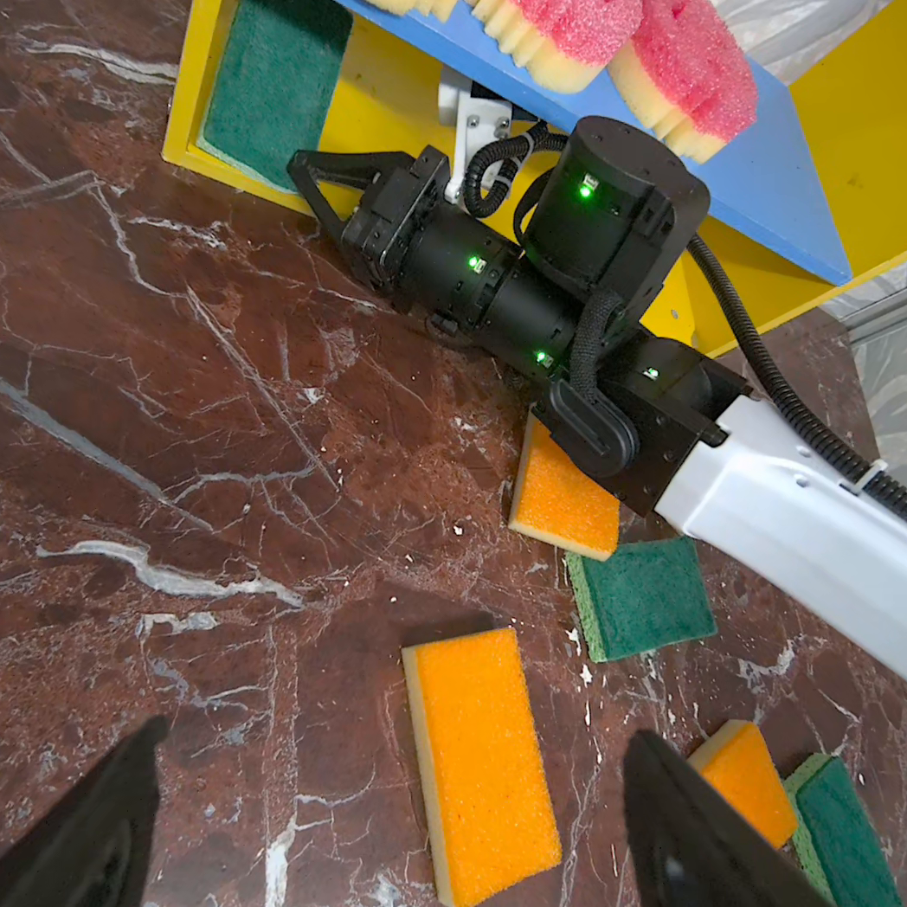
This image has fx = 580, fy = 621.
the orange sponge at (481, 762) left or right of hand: Right.
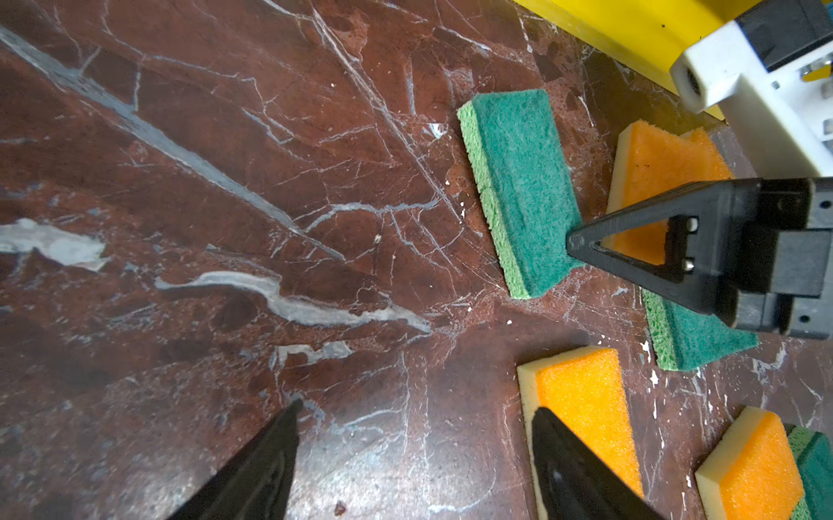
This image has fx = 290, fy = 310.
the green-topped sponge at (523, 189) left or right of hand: Right.
